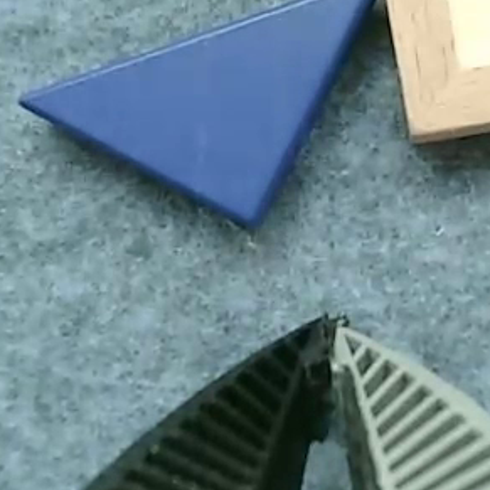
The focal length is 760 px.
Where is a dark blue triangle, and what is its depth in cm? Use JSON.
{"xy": [213, 103], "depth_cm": 12.8}
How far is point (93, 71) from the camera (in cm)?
13.0
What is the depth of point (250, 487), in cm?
9.1
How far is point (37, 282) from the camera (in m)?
0.140
